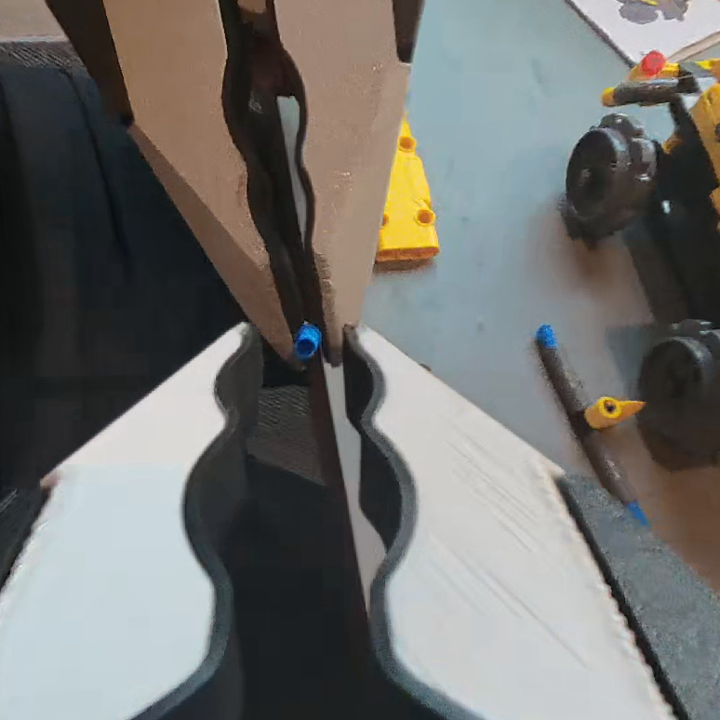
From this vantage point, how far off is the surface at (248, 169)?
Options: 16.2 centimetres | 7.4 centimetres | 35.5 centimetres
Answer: 16.2 centimetres
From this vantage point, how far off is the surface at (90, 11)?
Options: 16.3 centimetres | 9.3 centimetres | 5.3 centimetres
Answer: 16.3 centimetres
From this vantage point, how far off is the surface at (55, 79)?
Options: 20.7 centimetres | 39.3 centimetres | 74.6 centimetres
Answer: 39.3 centimetres
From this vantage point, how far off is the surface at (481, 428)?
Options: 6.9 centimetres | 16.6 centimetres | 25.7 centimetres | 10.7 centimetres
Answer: 10.7 centimetres
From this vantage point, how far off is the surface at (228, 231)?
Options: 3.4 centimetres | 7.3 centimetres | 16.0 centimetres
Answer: 16.0 centimetres
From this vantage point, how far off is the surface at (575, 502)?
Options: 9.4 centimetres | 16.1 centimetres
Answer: 9.4 centimetres
